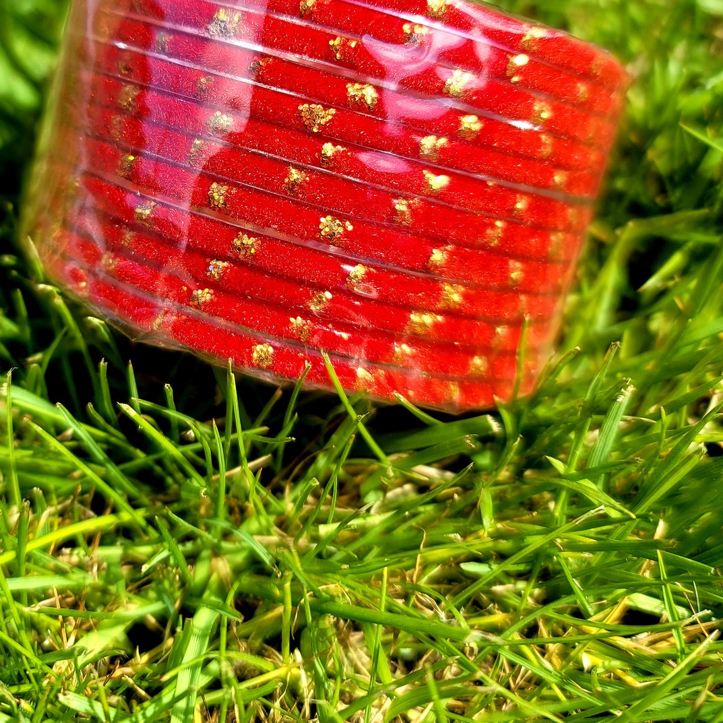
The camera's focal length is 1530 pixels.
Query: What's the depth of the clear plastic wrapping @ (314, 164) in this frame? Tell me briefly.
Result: The depth of the clear plastic wrapping @ (314, 164) is 177 mm.
